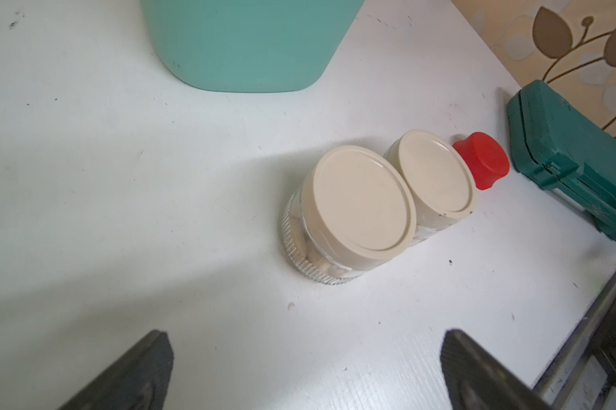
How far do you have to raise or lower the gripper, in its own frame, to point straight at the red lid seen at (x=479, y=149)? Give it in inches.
1.2 inches down

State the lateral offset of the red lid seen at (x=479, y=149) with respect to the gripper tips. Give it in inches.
8.6 inches right

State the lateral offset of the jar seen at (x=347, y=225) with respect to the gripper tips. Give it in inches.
1.0 inches right

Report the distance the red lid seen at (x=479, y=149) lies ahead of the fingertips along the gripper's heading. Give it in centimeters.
about 27.0 centimeters

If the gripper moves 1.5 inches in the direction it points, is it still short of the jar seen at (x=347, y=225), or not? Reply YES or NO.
YES

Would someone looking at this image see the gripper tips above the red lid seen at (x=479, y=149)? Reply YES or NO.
NO

